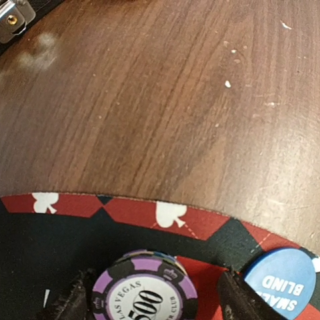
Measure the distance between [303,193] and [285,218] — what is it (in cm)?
1.7

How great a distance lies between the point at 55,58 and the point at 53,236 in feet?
0.308

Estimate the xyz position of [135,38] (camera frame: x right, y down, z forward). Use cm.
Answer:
(-1.3, -6.5, 10.8)

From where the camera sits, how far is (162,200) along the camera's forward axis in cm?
10.0

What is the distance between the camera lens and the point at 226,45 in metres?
0.108

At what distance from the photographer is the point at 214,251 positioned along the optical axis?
95 mm

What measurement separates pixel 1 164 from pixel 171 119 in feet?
0.303

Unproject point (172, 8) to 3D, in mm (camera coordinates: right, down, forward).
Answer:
(8, -88, 110)

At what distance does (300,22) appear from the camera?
0.112m

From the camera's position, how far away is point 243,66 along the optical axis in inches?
4.22

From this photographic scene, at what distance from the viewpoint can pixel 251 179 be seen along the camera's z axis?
101 mm

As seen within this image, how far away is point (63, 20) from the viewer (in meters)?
0.109

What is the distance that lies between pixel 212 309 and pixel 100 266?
0.059 metres

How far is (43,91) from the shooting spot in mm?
104

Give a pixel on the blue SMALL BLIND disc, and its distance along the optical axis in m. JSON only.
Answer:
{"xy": [280, 283], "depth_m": 0.090}
